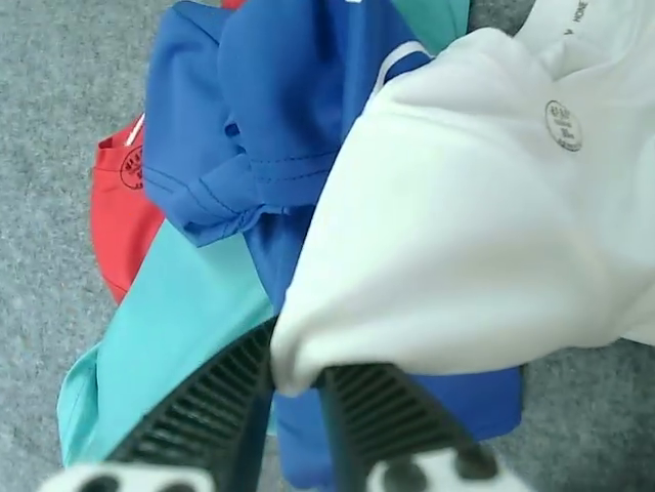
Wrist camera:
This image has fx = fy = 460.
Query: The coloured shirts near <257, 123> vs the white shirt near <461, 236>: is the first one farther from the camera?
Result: Yes.
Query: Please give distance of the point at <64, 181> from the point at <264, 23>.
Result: The distance of the point at <64, 181> from the point at <264, 23> is about 8.7 inches.
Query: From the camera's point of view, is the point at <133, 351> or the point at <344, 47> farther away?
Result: Depth comparison of the point at <344, 47> and the point at <133, 351>: the farther is the point at <133, 351>.
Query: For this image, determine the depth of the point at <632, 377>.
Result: From the lens, the point at <632, 377> is about 9.2 inches away.
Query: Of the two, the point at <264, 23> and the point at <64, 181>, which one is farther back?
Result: Between the point at <264, 23> and the point at <64, 181>, the object deeper in the scene is the point at <64, 181>.
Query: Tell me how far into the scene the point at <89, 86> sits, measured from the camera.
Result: The estimated depth of the point at <89, 86> from the camera is 11.8 inches.
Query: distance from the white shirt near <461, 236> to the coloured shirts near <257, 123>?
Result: The distance from the white shirt near <461, 236> to the coloured shirts near <257, 123> is 3.0 inches.
